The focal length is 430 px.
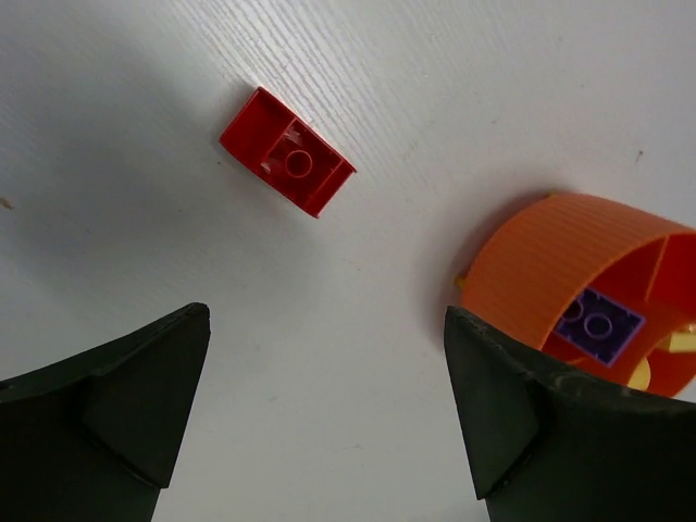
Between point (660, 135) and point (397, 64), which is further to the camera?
point (660, 135)

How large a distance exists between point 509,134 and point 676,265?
0.14 meters

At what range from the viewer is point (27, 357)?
0.783 feet

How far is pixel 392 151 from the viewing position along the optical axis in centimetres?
25.4

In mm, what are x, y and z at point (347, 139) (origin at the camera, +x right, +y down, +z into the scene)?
(4, -71, 242)

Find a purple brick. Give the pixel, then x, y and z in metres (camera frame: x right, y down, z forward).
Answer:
(596, 324), at (0.139, 0.032, 0.230)

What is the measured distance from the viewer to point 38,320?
231 mm

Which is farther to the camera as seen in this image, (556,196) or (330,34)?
(556,196)

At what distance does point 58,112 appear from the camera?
193 millimetres

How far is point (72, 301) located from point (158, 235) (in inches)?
2.38

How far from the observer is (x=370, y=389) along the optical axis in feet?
1.11

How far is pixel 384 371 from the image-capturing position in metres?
0.33

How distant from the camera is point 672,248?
0.26 meters

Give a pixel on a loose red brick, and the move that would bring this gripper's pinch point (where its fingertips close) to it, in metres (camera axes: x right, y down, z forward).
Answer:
(286,166), offset (-0.019, -0.062, 0.047)

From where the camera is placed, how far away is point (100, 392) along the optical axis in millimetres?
84

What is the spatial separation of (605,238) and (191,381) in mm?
217

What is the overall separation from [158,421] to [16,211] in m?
0.16

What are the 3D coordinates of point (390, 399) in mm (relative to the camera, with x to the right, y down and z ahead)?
(42, 111, 351)

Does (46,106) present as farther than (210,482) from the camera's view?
No
